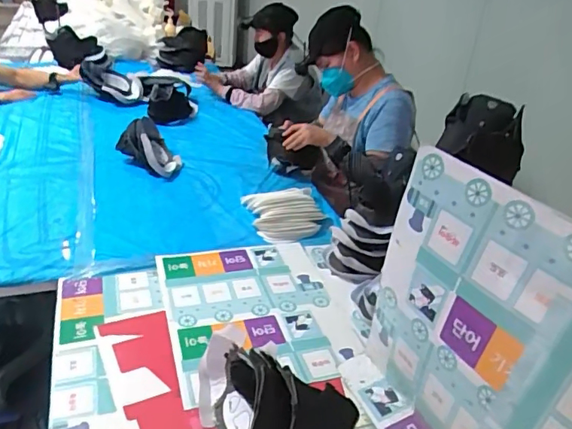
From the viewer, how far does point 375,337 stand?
0.98m

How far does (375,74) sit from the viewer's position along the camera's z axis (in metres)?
1.82

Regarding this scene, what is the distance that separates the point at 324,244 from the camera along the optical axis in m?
1.39

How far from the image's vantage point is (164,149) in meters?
1.78

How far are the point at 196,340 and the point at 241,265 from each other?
0.29 m

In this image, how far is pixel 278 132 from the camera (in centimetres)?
174.3

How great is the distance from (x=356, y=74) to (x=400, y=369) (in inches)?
47.05

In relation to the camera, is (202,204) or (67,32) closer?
(202,204)

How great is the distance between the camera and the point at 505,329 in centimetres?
70.0

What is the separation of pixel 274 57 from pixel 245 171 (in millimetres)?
938

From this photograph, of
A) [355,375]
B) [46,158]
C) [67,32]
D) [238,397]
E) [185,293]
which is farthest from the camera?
[67,32]

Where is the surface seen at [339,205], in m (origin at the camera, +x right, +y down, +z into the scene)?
(0.205, -0.036, 1.907)

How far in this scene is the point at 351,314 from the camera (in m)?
1.17

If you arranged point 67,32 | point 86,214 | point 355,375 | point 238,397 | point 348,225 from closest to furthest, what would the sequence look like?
point 238,397, point 355,375, point 348,225, point 86,214, point 67,32

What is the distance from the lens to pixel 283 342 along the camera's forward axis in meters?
1.07

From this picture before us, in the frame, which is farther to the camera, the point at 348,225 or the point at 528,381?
the point at 348,225

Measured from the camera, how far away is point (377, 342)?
97.2 centimetres

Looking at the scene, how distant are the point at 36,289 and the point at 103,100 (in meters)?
1.23

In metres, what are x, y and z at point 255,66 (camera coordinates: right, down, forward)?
(-0.163, -0.789, 2.672)

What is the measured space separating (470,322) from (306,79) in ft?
5.60

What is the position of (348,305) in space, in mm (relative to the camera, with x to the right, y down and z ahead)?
(148, 218, 1193)

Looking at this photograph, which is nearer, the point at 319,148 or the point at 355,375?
the point at 355,375

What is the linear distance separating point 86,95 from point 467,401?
1969 mm
